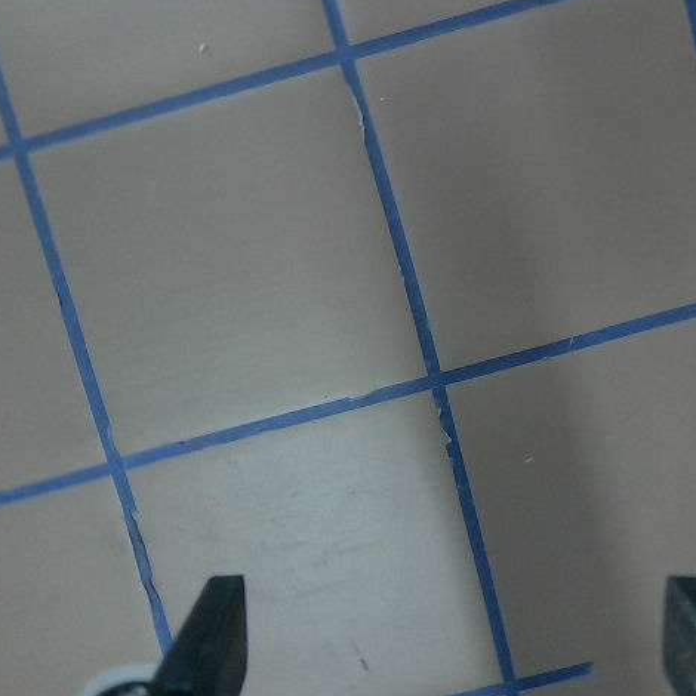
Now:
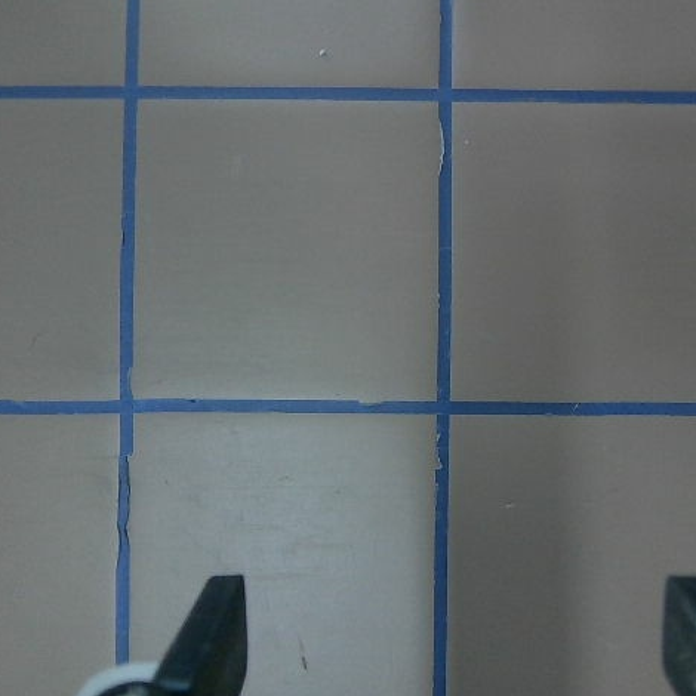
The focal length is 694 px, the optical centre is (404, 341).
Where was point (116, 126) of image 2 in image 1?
[15, 185]
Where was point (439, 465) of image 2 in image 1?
[447, 439]
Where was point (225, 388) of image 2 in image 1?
[209, 421]
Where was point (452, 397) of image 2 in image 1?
[442, 368]
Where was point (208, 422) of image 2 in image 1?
[202, 460]
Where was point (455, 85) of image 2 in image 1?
[352, 40]
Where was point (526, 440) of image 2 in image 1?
[528, 389]
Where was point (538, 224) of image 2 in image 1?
[480, 164]
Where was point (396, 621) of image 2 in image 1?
[446, 601]
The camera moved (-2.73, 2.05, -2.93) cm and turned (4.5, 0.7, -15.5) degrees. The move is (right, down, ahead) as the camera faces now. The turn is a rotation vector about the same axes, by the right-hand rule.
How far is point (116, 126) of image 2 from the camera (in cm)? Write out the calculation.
In image 1: (15, 185)
Lens distortion: small
Without the rotation = (15, 185) rotated by (-4.5, -0.7, 15.5) degrees = (60, 143)
Disparity in x = 60 - 116 = -56 px
Pixels from centre = 60 - 404 = -344 px
Depth = (focal length * move right - pixels from centre * move ahead) / disparity = (694 * (-2.73) - (-344) * (-2.93)) / (-56) = (-1894.62 - 1007.92) / (-56) = -2902.54 / (-56) = 51.8 cm
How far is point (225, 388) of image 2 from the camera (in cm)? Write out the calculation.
In image 1: (209, 421)
Lens distortion: small
Without the rotation = (209, 421) rotated by (-4.5, -0.7, 15.5) degrees = (176, 419)
Disparity in x = 176 - 225 = -49 px
Pixels from centre = 176 - 404 = -228 px
Depth = (focal length * move right - pixels from centre * move ahead) / disparity = (694 * (-2.73) - (-228) * (-2.93)) / (-49) = (-1894.62 - 668.04) / (-49) = -2562.66 / (-49) = 52.3 cm
